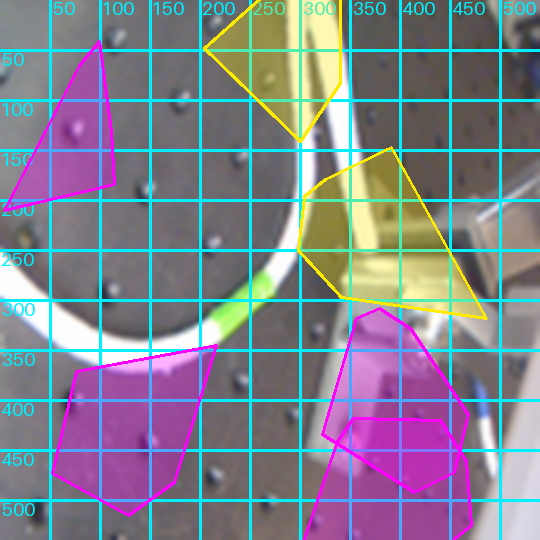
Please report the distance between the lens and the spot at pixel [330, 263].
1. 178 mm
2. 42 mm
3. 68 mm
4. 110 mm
1
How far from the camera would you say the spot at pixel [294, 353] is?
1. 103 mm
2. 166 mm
2
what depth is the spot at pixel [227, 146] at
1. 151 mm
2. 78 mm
1
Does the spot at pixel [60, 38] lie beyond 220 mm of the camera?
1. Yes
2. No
2
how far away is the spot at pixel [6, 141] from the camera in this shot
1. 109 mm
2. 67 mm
1
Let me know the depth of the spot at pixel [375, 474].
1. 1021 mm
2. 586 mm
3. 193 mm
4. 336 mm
3
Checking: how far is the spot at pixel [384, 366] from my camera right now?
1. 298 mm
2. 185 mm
2
